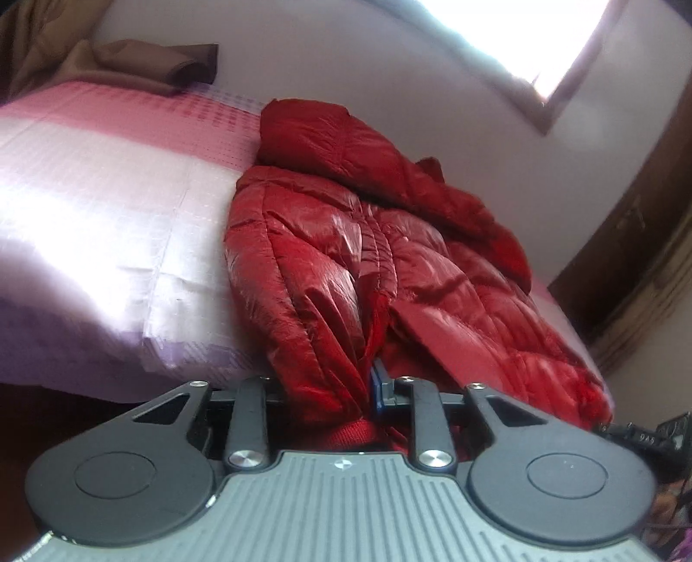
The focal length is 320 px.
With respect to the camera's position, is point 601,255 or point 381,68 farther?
point 601,255

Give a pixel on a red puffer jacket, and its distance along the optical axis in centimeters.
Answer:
[368,242], 27.1 centimeters

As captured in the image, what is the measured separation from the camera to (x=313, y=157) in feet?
1.095

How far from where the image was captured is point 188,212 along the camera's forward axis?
24.1cm

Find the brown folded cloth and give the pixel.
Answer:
[156,61]

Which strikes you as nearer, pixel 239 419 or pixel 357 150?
pixel 239 419

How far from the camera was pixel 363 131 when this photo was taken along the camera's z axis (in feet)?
1.308

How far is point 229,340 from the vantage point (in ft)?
0.595

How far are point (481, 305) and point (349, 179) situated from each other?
0.194 meters

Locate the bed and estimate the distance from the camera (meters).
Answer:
(108, 225), 0.186 meters

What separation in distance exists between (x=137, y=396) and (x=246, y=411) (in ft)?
0.413

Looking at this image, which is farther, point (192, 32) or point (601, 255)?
point (601, 255)

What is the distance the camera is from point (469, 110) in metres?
0.646

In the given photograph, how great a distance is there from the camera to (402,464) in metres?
0.061

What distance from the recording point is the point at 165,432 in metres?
0.065

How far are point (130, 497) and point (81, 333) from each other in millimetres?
141

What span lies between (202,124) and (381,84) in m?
0.427

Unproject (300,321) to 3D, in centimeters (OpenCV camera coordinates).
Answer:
(-1.7, 1.2, 12.5)

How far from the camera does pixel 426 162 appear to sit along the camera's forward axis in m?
0.597

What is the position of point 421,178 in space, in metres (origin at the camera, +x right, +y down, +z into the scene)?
(0.111, -0.160, 0.433)
